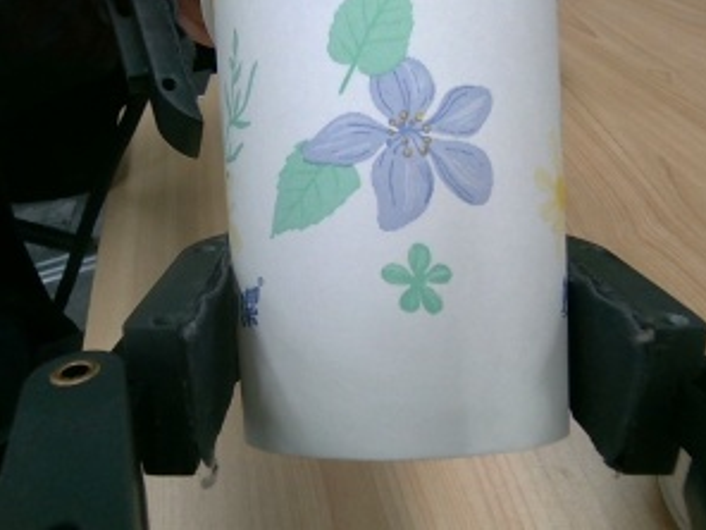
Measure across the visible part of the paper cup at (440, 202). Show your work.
Actual span ~ 5.2 cm
Endpoints: (229, 211), (562, 197)
Span in the image = sqrt((562 - 229)**2 + (211 - 197)**2) = 333 px
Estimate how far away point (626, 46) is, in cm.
39.7
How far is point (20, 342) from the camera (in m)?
0.34
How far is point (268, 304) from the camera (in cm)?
7.8
